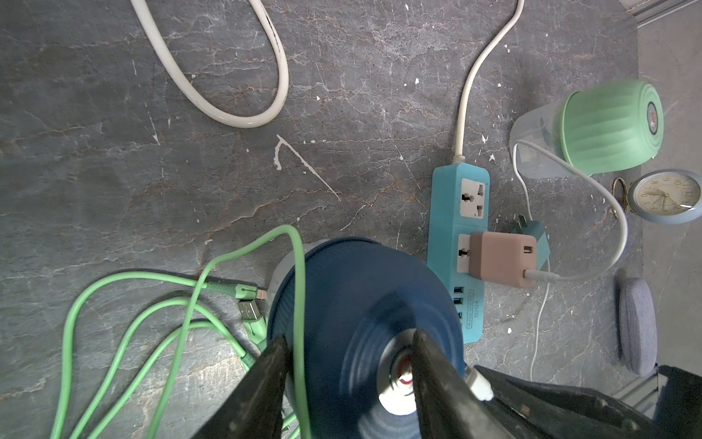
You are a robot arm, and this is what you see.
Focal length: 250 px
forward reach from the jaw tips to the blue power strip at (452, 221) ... 0.134 m
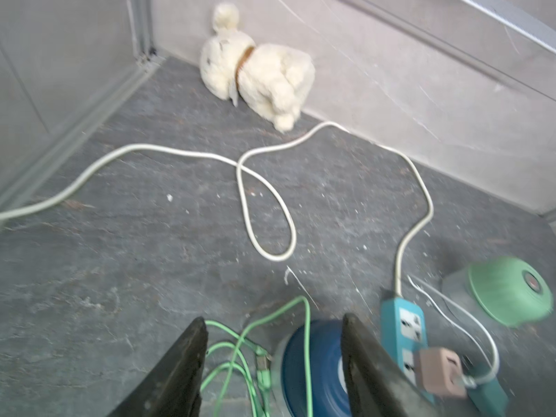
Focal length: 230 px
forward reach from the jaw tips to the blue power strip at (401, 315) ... 0.162 m
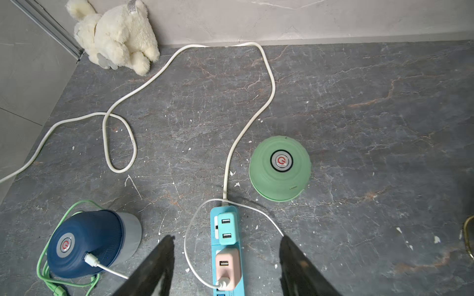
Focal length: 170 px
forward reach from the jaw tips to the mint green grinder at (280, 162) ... 0.125 m
